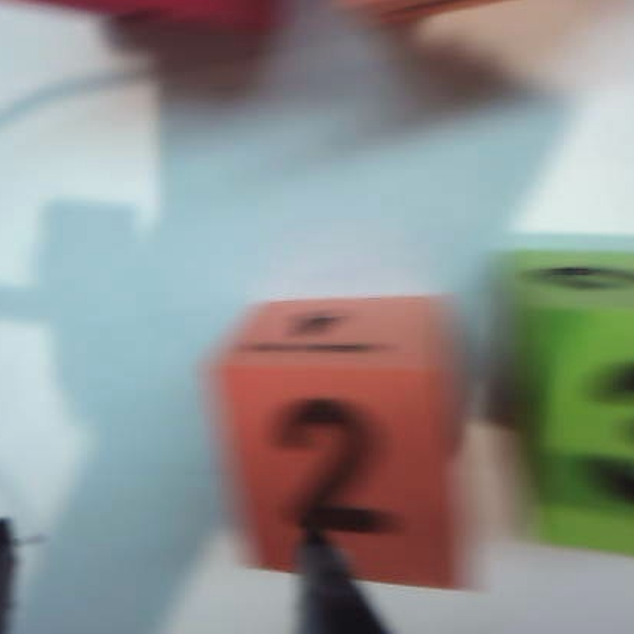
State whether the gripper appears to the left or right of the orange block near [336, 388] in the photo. left
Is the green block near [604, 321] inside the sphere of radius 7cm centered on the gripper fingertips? no
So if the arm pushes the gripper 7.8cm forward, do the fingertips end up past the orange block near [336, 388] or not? yes
